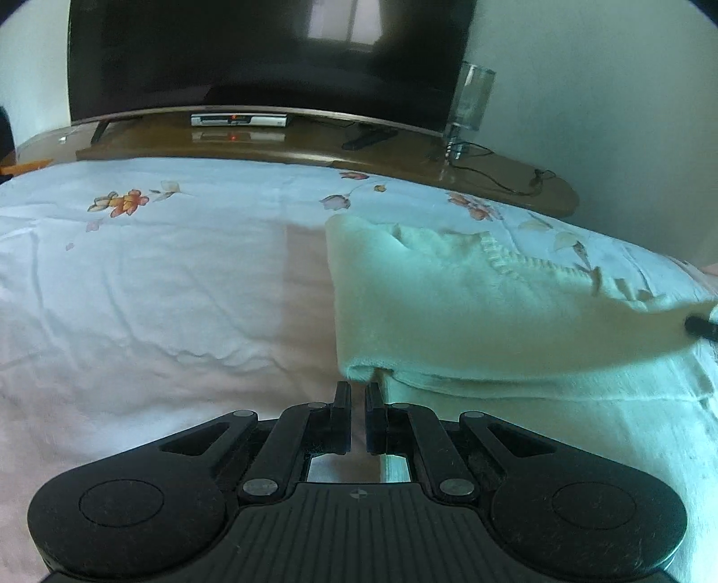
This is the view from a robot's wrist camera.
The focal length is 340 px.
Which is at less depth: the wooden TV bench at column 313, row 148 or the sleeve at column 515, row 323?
The sleeve.
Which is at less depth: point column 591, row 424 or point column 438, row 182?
Point column 591, row 424.
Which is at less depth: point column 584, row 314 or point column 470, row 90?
Point column 584, row 314.
